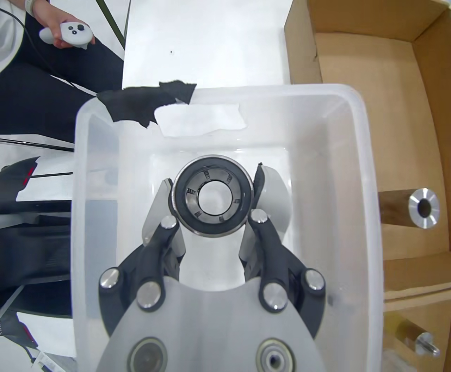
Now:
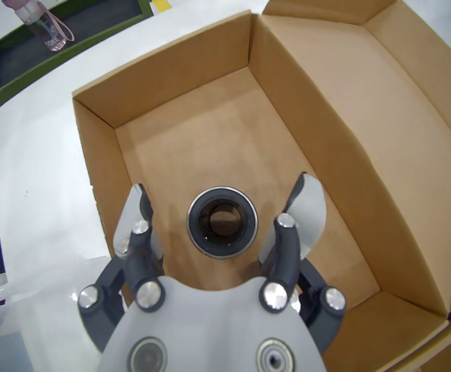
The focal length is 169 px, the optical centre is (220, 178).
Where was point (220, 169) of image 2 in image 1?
[372, 109]
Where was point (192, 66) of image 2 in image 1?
[385, 15]
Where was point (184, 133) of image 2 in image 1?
[349, 65]
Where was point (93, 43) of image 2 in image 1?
out of view
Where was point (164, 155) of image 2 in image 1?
[327, 75]
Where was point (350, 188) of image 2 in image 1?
out of view
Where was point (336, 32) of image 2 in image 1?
out of view
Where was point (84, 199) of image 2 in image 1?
[237, 81]
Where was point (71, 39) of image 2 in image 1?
out of view
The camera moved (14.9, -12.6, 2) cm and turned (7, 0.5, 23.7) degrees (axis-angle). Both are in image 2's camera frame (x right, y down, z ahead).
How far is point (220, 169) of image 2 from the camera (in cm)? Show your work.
Match in image 1: (372, 109)
Lens distortion: too large to triangulate
Estimated depth ≈ 19.9 cm
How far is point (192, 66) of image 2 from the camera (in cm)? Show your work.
Match in image 1: (385, 15)
Lens distortion: too large to triangulate
Estimated depth ≈ 19.5 cm
